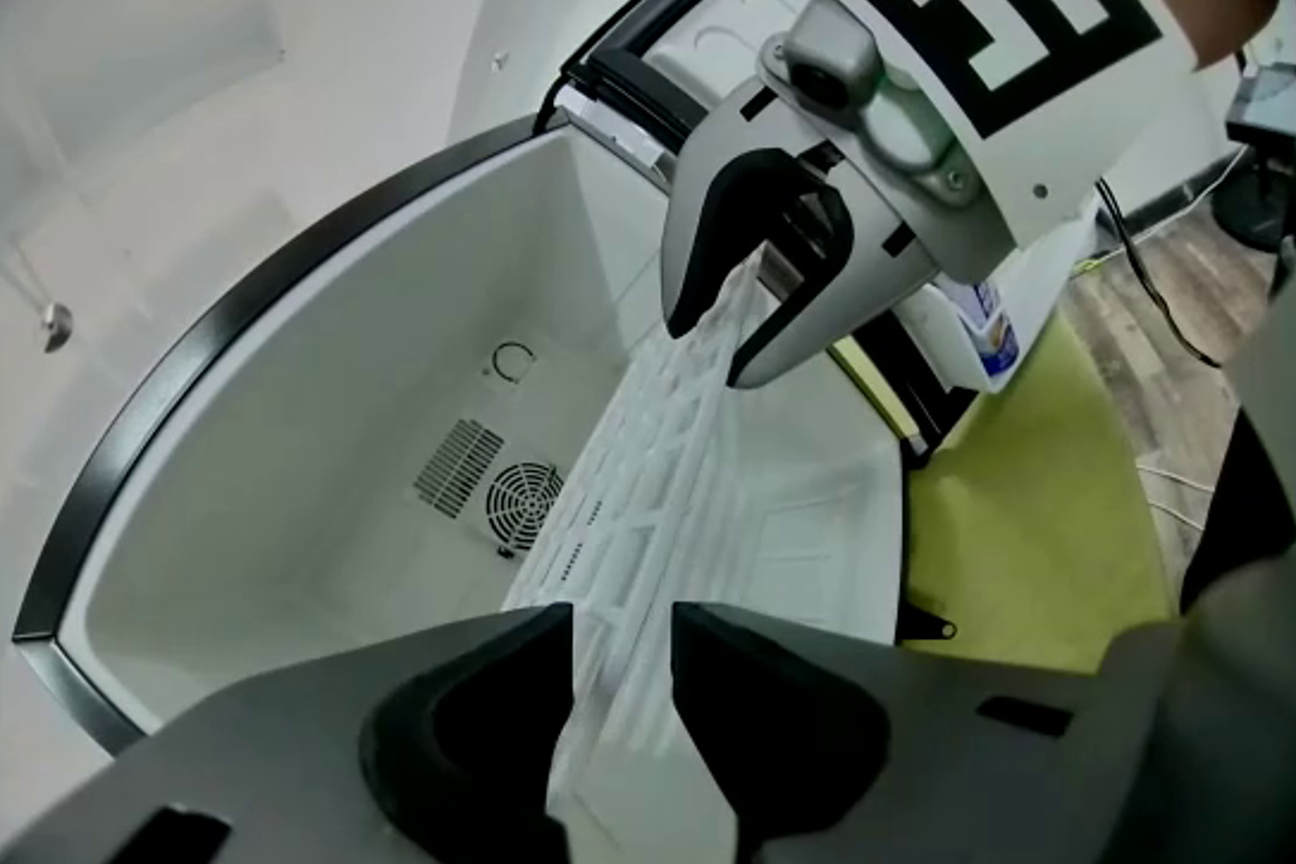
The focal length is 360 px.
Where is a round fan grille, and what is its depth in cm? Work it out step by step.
Location: (521, 495)
Edges: (499, 537), (538, 463)
Span in the image = sqrt((538 - 499)^2 + (537 - 463)^2) = 84 px
True span ≈ 7.9 cm
Distance = focal length * true span / span in the image = 360 * 7.9 / 84 = 33.9 cm
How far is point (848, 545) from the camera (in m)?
0.30
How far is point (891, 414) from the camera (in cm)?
32.7
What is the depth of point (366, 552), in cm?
25.1
